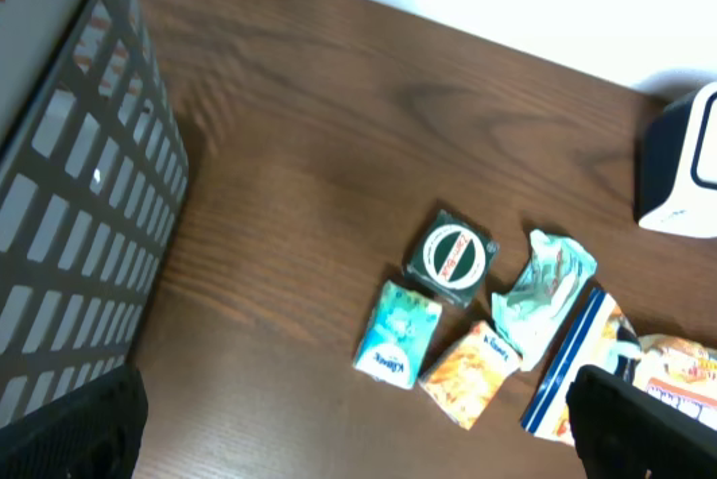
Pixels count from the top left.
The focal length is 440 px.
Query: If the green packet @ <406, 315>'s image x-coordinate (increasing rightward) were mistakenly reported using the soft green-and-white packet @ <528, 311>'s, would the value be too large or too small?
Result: Too large.
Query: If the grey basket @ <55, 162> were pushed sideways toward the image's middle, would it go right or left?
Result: Right.
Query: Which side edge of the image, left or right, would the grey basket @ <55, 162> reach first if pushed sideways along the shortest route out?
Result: Left.
